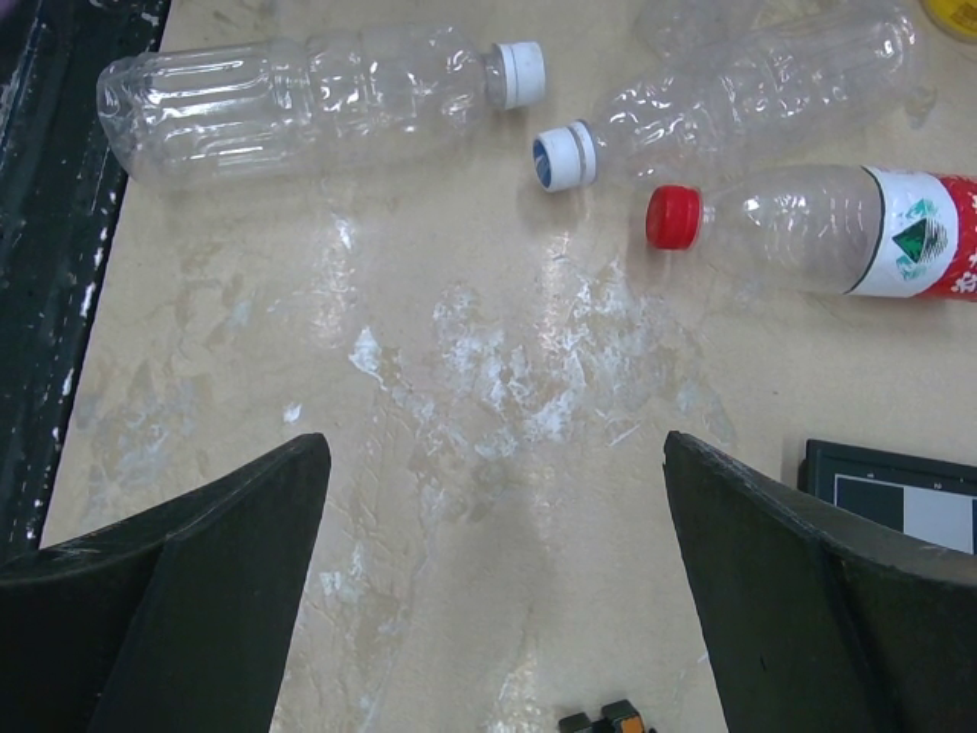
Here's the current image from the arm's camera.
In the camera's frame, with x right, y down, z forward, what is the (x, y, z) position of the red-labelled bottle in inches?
(6.5, -2.8, 11.4)
